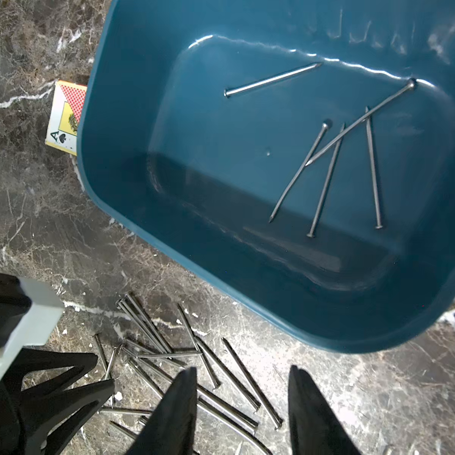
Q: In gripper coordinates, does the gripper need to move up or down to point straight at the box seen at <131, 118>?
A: up
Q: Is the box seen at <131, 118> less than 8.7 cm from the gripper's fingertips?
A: no
